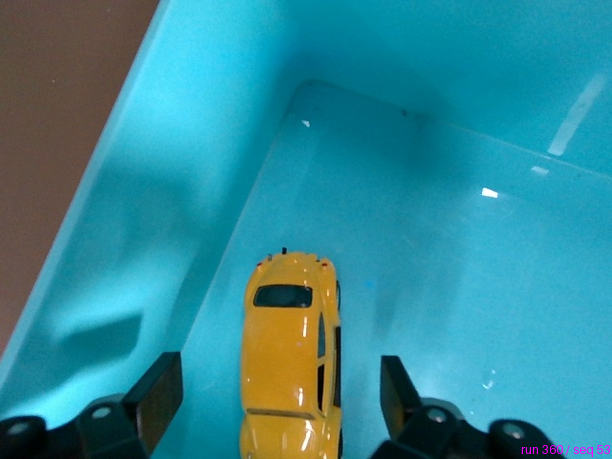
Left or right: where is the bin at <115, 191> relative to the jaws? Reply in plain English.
The bin at <115, 191>? left.
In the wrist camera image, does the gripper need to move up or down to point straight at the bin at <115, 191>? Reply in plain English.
Needs to go up.
